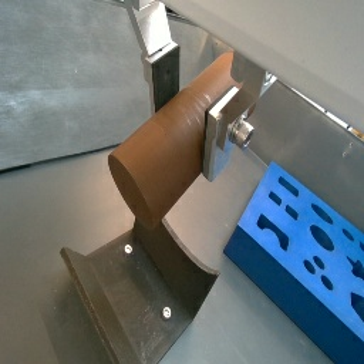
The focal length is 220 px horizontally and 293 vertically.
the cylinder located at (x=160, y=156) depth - 121 millimetres
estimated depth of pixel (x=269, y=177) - 446 millimetres
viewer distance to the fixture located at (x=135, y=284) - 260 millimetres
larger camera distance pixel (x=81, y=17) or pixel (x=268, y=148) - Pixel (x=268, y=148)
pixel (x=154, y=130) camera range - 126 millimetres
